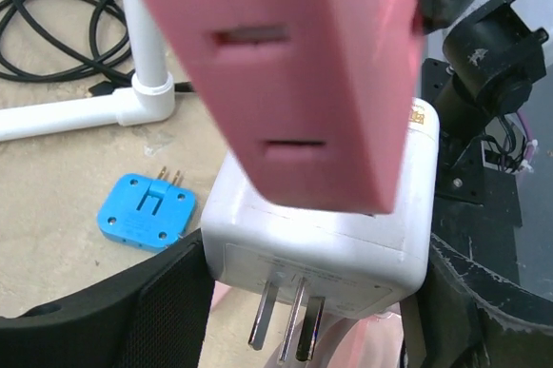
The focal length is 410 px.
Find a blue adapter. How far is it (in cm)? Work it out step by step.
Position in the image: (146, 210)
Endpoints: (112, 190), (186, 225)
Size in pixels = √((186 - 112)² + (225 - 190)²) = 82 px
True size ≈ 6.5 cm
Depth = focal length × true size / size in pixels = 410 × 6.5 / 82 = 32.5 cm
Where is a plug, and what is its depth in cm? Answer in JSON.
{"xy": [324, 251], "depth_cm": 9.3}
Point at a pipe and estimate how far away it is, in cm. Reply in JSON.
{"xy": [147, 34], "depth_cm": 29.9}
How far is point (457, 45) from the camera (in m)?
0.36
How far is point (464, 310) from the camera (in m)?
0.08
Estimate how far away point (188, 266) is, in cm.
10.3
